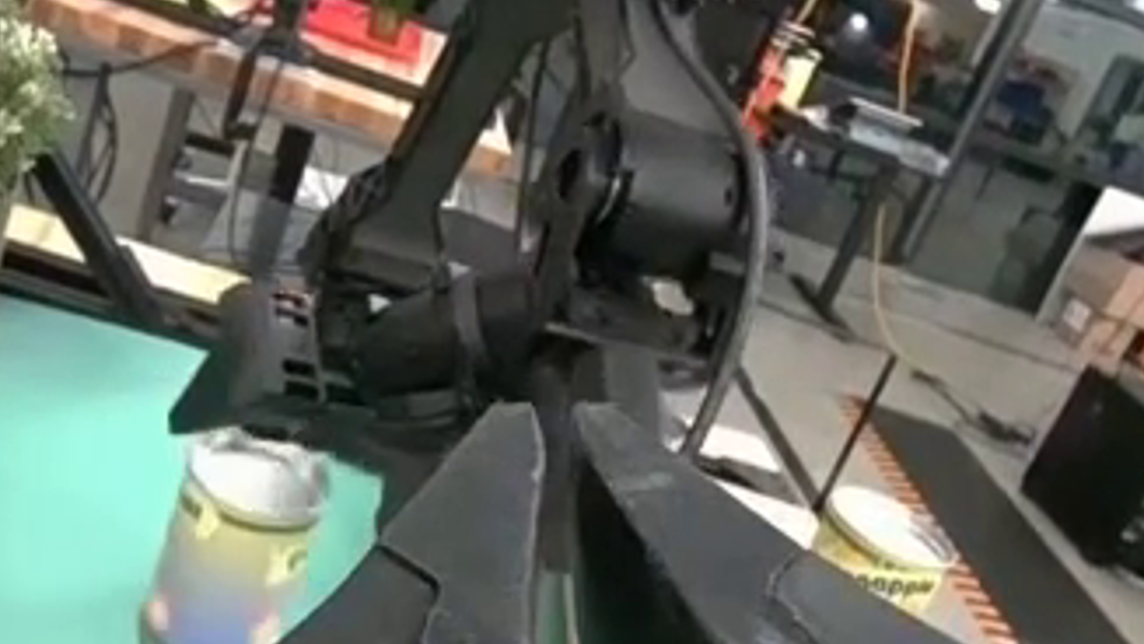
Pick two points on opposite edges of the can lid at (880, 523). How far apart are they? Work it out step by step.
True size ≈ 6.6 cm
Opposite edges: (834, 490), (940, 565)
Size in pixels = √((940 − 834)² + (565 − 490)²) = 130 px
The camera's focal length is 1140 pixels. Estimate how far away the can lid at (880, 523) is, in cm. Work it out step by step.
Distance = focal length × true size / size in pixels = 1140 × 6.6 / 130 = 57.9 cm
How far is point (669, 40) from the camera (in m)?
0.447
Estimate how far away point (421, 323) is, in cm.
47.0
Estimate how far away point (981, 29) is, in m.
4.482
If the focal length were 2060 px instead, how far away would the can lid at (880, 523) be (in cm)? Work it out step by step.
Distance = focal length × true size / size in pixels = 2060 × 6.6 / 130 = 104.6 cm
